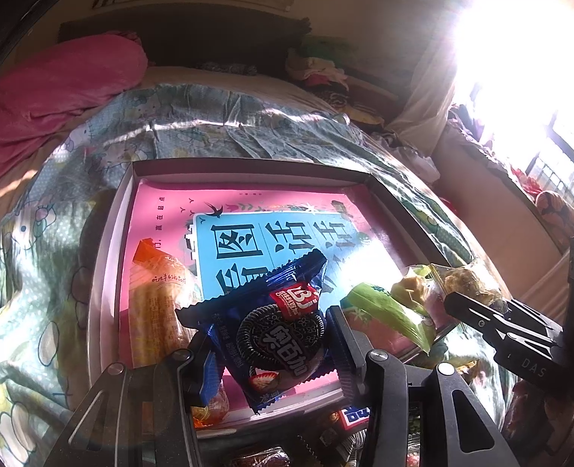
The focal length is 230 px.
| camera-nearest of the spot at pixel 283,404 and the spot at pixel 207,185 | the spot at pixel 283,404 |
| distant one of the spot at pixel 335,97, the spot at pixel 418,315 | the spot at pixel 335,97 |
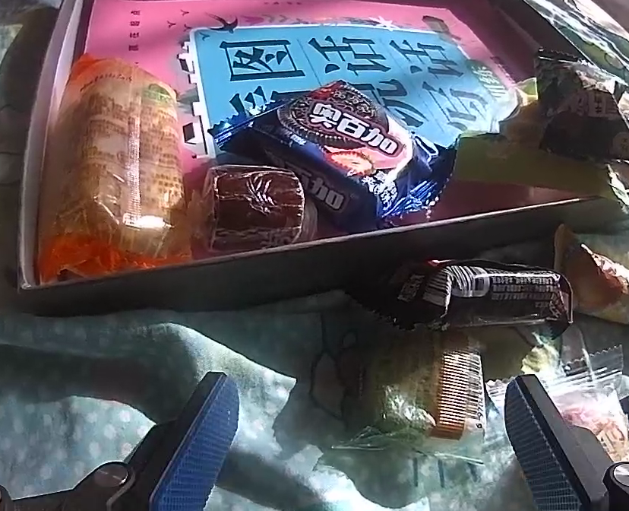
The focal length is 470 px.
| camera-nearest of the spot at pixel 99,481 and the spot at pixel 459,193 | the spot at pixel 99,481 |
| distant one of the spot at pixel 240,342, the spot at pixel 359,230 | the spot at pixel 359,230 |
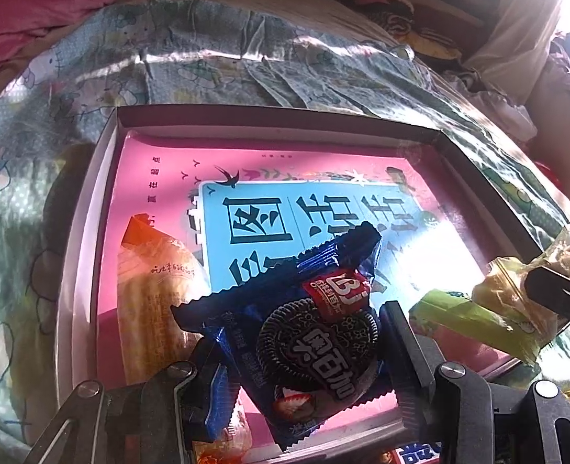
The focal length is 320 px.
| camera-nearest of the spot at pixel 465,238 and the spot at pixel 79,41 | the spot at pixel 465,238 |
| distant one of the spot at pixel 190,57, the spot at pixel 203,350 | the spot at pixel 190,57 |
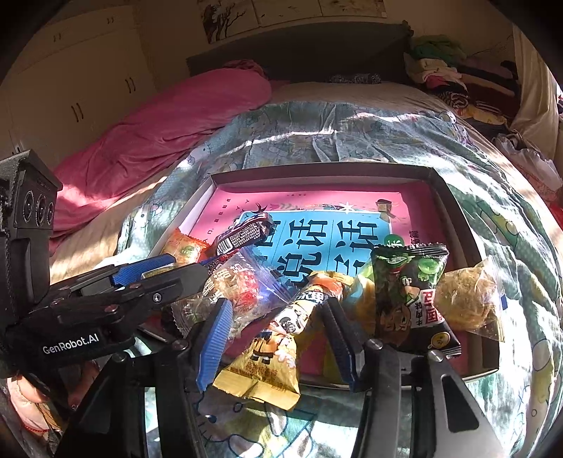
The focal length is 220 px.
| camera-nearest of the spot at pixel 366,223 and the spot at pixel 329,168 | the spot at pixel 366,223 |
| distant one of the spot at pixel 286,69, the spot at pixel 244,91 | the spot at pixel 286,69 |
